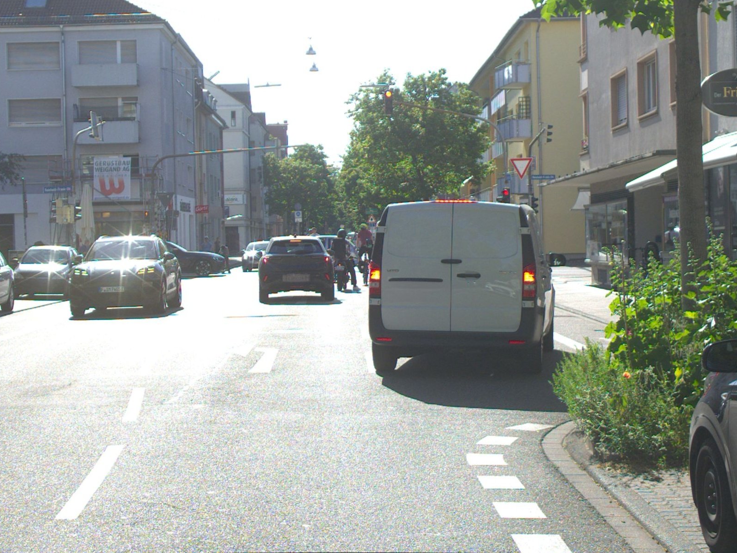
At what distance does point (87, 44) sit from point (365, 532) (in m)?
72.7

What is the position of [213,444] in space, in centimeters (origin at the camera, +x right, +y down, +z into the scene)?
(-116, 125, 1186)

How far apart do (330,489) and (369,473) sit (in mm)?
746

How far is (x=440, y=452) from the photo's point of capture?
11.4 metres

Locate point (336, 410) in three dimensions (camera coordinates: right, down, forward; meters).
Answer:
(-0.29, 1.20, 14.23)

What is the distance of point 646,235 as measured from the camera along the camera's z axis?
3924cm

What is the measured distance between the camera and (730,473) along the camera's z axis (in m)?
7.43

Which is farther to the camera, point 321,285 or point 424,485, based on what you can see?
point 321,285

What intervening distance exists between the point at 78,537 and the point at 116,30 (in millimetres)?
72361

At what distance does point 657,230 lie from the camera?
128 ft

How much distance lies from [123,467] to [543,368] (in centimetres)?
720

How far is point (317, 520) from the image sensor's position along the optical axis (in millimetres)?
8730

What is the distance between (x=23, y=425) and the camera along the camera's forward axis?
13358 mm

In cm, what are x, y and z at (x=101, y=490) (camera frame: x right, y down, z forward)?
(-163, 129, 960)

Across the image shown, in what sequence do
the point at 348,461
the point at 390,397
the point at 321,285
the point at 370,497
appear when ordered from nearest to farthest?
1. the point at 370,497
2. the point at 348,461
3. the point at 390,397
4. the point at 321,285

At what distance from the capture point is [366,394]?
15598mm

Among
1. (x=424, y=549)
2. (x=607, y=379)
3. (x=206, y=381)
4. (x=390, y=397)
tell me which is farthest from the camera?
(x=206, y=381)

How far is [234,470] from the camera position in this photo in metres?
10.6

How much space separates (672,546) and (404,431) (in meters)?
4.75

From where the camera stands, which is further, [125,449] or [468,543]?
[125,449]

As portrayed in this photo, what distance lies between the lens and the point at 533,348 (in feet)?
53.5

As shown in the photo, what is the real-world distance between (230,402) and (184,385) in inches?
69.8

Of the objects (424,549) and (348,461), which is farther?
(348,461)
